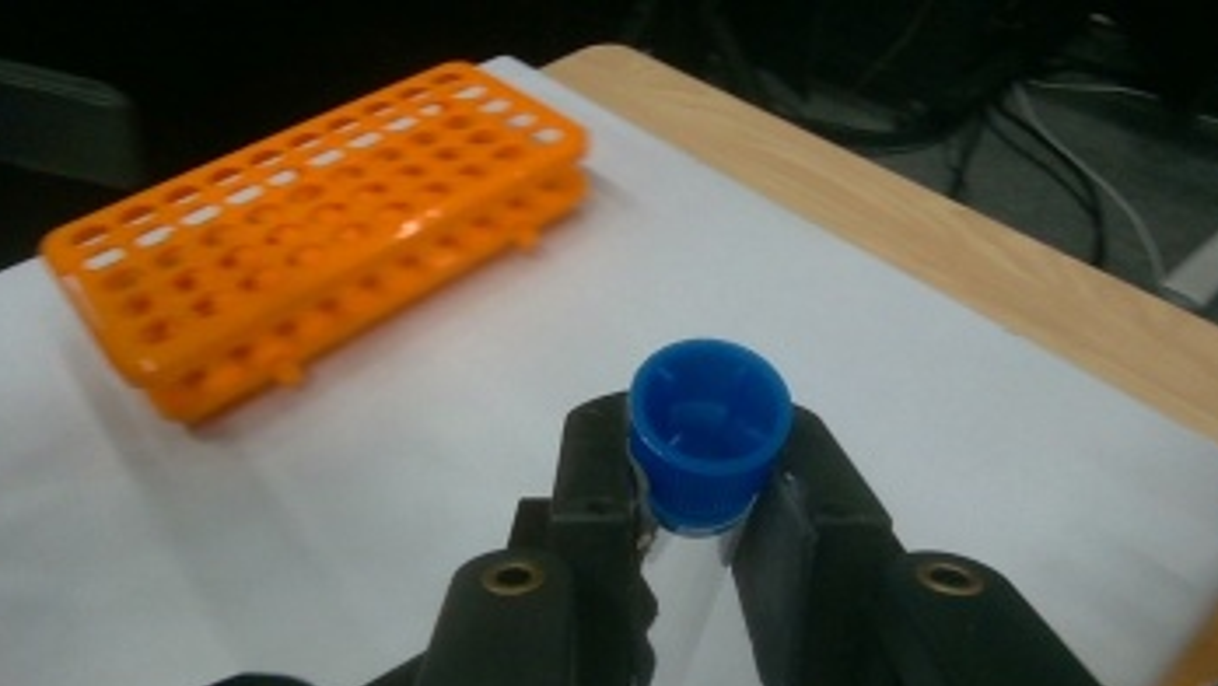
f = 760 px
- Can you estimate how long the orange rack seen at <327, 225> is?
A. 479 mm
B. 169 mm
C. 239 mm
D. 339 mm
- C
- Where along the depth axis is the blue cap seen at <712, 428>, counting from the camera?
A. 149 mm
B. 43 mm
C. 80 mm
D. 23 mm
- C
